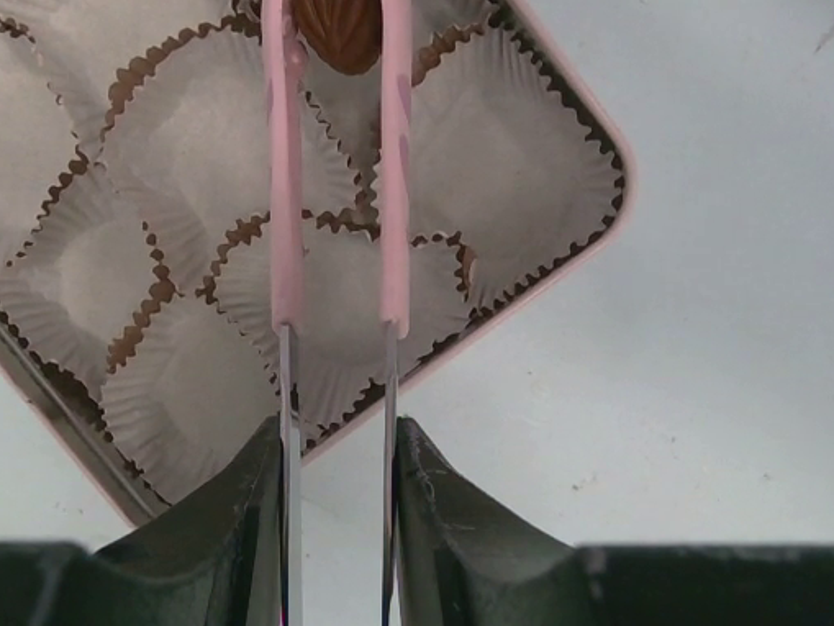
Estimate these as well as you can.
**Question:** Which half of the frame is the better place to drop a tool that must not touch the tweezers at column 284, row 51, left or right?
[A] left
[B] right
**Answer:** [B] right

**Question:** Would the horizontal pixel coordinate of the centre be smaller than that of the tweezers at column 284, row 51?
[A] no
[B] yes
**Answer:** [A] no

